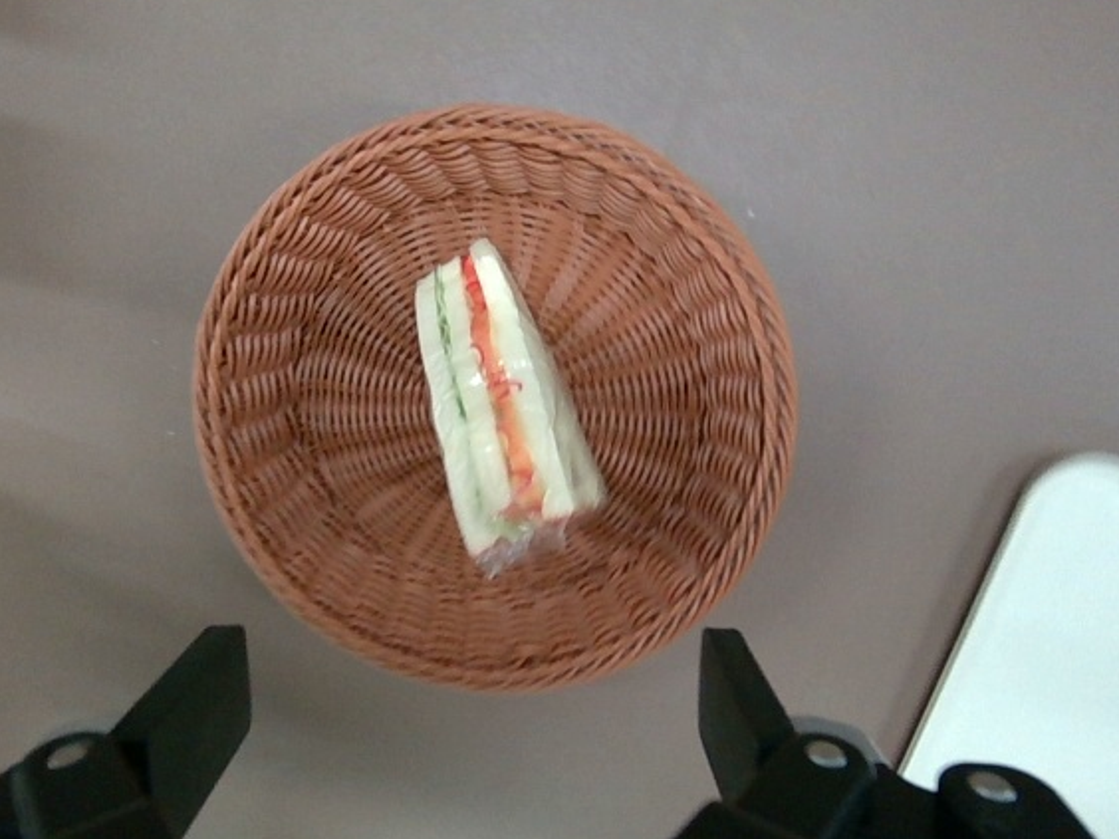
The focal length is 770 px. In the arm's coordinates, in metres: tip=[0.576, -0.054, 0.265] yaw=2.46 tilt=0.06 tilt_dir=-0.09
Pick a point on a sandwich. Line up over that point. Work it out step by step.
Sandwich: at (498, 415)
Going straight down, the gripper lands at: (523, 451)
Gap right in the image ≈ -0.011 m
Gap up in the image ≈ 0.012 m
Image right, in the arm's axes = (cos(yaw), sin(yaw)) = (cos(2.46), sin(2.46)) = (-0.777, 0.630)
Image up, in the arm's axes = (-sin(yaw), cos(yaw)) = (-0.630, -0.777)
Move = gap right · image right + gap up · image up = -0.011 · (-0.777, 0.630) + 0.012 · (-0.630, -0.777) = (0.001, -0.016) m
Goal = tip + move = (0.576, -0.054) + (0.001, -0.016) = (0.577, -0.070) m
Length of the move = √(0.001² + (-0.016)²) = 0.016 m
Lined up already (within 0.02 m)? 0.016 < 0.02, so yes
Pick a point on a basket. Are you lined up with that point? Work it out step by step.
Basket: at (296, 504)
Going straight down, the gripper lands at: (523, 451)
Gap right in the image ≈ -0.130 m
Gap up in the image ≈ -0.056 m
Image right, in the arm's axes = (cos(yaw), sin(yaw)) = (cos(2.46), sin(2.46)) = (-0.777, 0.630)
Image up, in the arm's axes = (-sin(yaw), cos(yaw)) = (-0.630, -0.777)
Move = gap right · image right + gap up · image up = -0.130 · (-0.777, 0.630) + (-0.056) · (-0.630, -0.777) = (0.136, -0.038) m
Goal = tip + move = (0.576, -0.054) + (0.136, -0.038) = (0.712, -0.092) m
Length of the move = √(0.136² + (-0.038)²) = 0.141 m
Lined up (within 0.02 m)? 0.141 ≥ 0.02, so no
